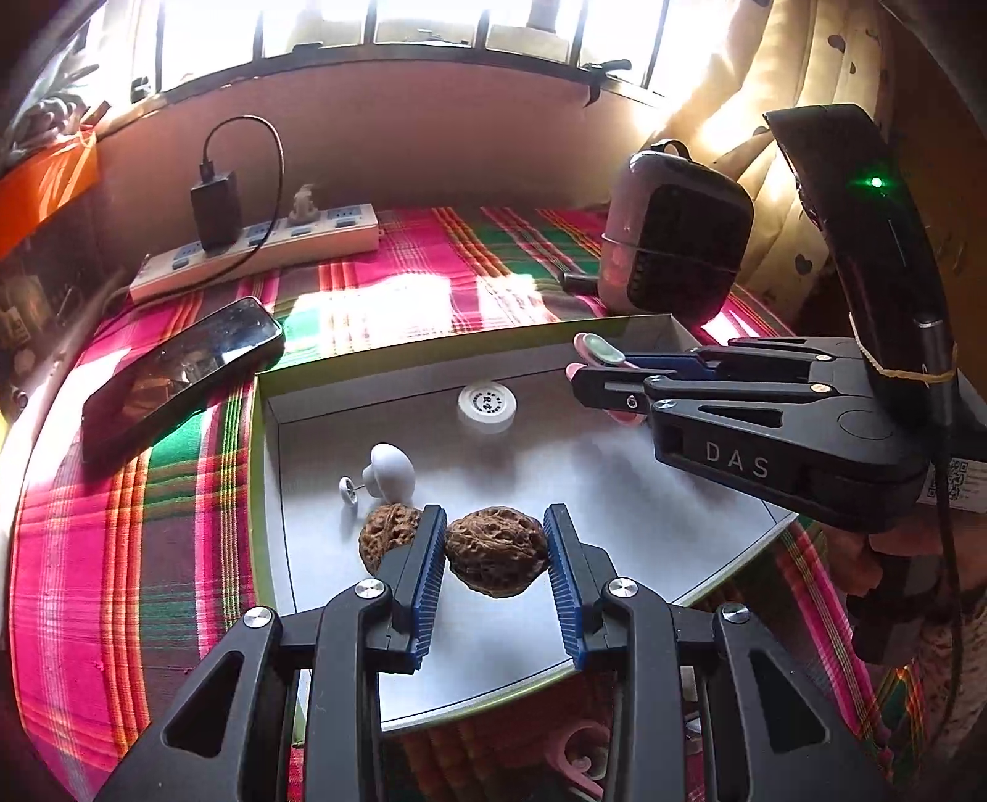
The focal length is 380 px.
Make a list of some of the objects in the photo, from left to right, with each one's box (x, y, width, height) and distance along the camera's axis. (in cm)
- white power strip: [130, 204, 249, 99], 28.0 cm
- black charger adapter: [191, 159, 51, 93], 23.0 cm
- shallow white box: [254, 316, 536, 414], 15.9 cm
- white earbud: [339, 444, 76, 62], 13.7 cm
- white round cap: [339, 476, 19, 30], 14.2 cm
- white round cap: [458, 381, 59, 53], 17.0 cm
- black portable speaker: [598, 140, 155, 187], 21.6 cm

